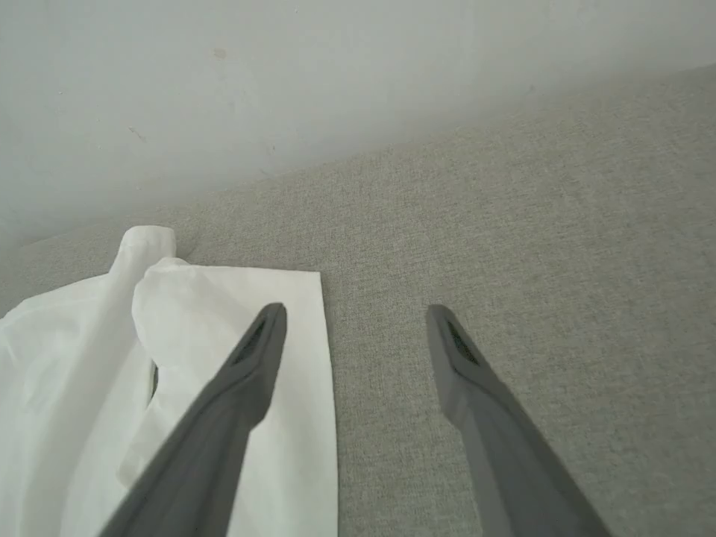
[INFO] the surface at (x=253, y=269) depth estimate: 254 millimetres
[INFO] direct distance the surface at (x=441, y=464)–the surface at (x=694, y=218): 201 millimetres
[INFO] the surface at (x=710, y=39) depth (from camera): 341 millimetres
